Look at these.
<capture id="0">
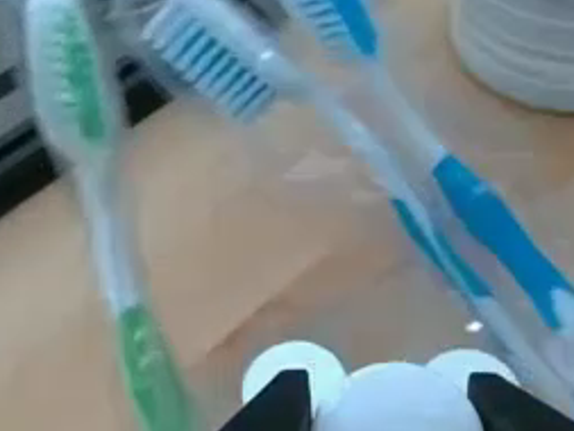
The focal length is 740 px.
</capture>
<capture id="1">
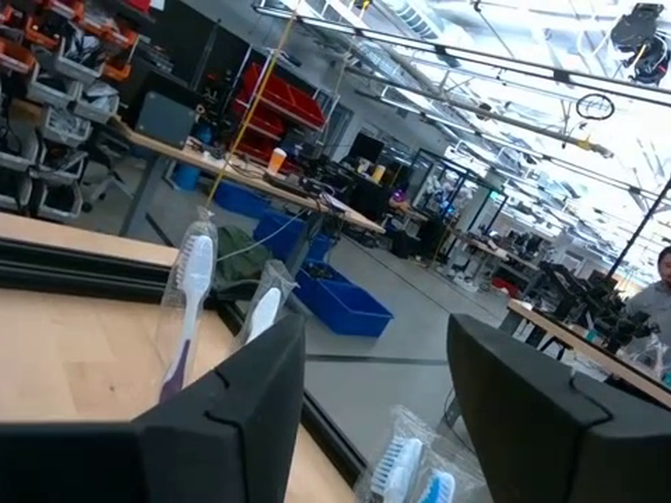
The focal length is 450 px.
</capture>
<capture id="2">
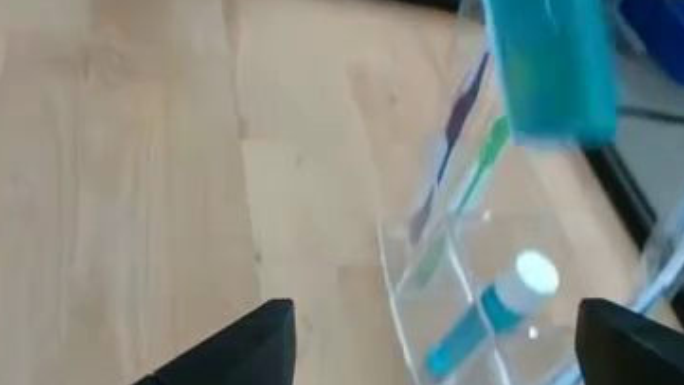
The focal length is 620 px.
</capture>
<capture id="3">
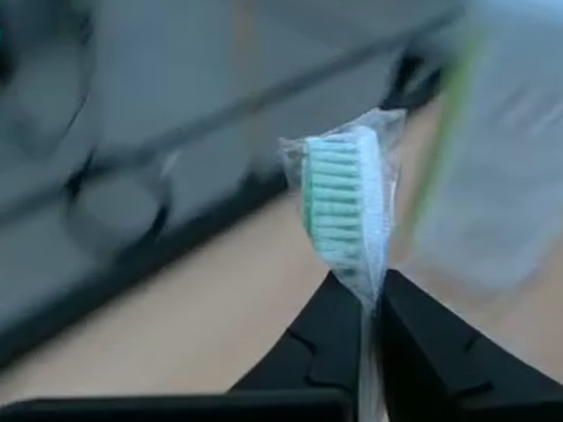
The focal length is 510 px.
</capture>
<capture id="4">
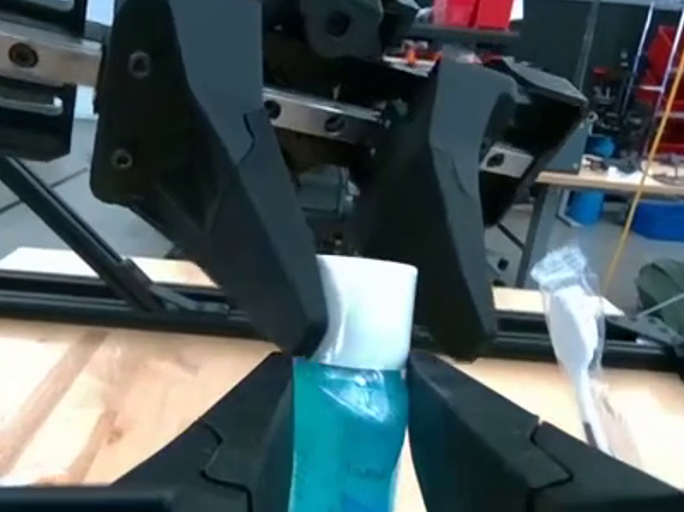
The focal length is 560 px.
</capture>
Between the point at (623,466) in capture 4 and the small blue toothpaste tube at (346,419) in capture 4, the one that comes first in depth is the point at (623,466) in capture 4.
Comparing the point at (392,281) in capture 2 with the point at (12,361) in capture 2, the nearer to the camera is the point at (12,361) in capture 2.
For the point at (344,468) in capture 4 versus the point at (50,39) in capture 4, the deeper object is the point at (50,39) in capture 4.
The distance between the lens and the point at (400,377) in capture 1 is 115 inches.
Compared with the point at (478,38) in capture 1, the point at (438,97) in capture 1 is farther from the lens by 32 inches.
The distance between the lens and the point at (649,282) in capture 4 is 111 inches.
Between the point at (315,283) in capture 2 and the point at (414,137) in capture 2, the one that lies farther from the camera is the point at (414,137) in capture 2.
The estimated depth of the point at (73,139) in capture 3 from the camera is 79 inches.
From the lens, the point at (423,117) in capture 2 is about 19 inches away.
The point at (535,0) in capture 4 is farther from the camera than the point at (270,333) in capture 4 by 168 inches.
